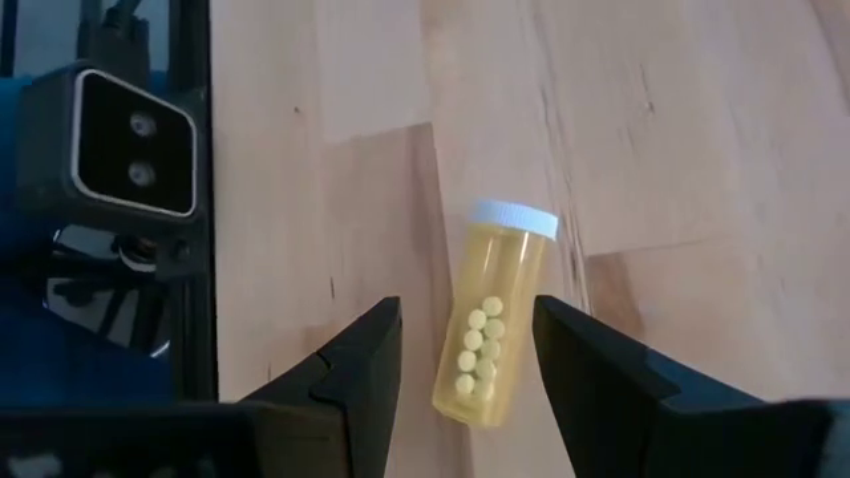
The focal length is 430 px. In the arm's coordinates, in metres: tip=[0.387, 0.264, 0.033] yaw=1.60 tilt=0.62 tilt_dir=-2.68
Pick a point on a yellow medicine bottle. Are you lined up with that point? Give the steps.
Yellow medicine bottle: at (490, 331)
Where the gripper would land, going straight down: (493, 314)
Gap right in the image ≈ -0.001 m
Gap up in the image ≈ -0.005 m
Image right, in the arm's axes = (cos(yaw), sin(yaw)) = (cos(1.60), sin(1.60)) = (-0.029, 1.000)
Image up, in the arm's axes = (-sin(yaw), cos(yaw)) = (-1.000, -0.029)
Move = gap right × image right + gap up × image up = -0.001 × (-0.029, 1.000) + (-0.005) × (-1.000, -0.029) = (0.005, -0.001) m
New position = tip + move = (0.387, 0.264) + (0.005, -0.001) = (0.392, 0.263) m
Length of the move = √(0.005² + (-0.001)²) = 0.005 m
Lined up (within 0.02 m)? 0.005 < 0.02, so yes
